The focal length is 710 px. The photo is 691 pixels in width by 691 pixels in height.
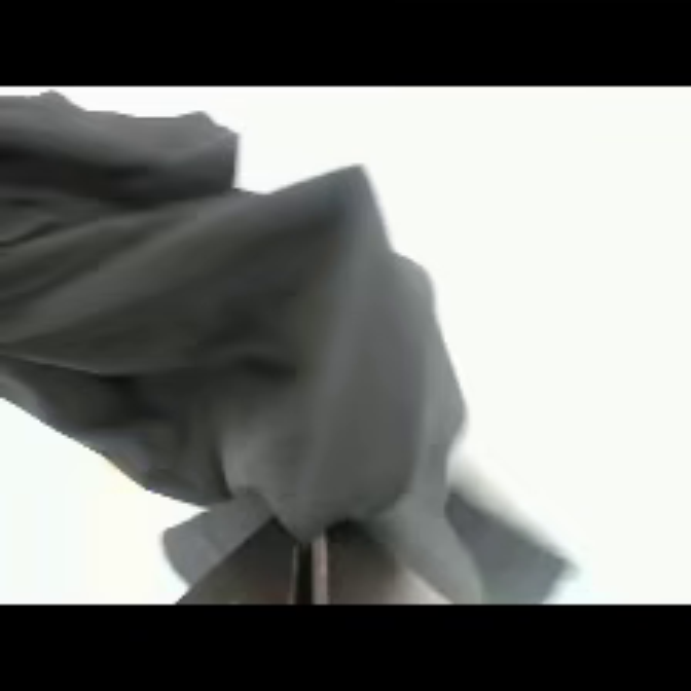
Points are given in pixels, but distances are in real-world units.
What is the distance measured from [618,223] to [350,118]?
0.205 m

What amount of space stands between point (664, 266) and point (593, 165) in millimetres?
77

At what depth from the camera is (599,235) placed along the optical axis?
1.395 feet

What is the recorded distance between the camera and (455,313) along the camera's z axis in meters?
0.464

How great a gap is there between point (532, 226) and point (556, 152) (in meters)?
0.048

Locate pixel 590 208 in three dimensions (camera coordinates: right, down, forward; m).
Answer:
(0.176, -0.107, 0.430)

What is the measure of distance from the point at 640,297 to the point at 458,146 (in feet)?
0.512

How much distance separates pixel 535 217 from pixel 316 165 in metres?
0.169

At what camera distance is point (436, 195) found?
1.568 feet

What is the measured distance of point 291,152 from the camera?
53.6 cm

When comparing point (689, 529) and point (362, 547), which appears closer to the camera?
point (362, 547)

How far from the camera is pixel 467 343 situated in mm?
457

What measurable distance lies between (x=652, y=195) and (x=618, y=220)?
22 mm

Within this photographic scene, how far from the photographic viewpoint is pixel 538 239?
1.455 ft

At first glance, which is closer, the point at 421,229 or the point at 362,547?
the point at 362,547

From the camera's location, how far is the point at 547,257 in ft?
1.443

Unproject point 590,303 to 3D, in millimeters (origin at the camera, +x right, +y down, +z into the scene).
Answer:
(174, -48, 425)

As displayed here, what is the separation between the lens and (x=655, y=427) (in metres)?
0.402

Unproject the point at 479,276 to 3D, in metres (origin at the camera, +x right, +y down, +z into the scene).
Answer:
(0.117, -0.070, 0.459)

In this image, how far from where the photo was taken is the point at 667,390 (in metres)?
0.400

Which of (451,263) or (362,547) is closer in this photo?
(362,547)
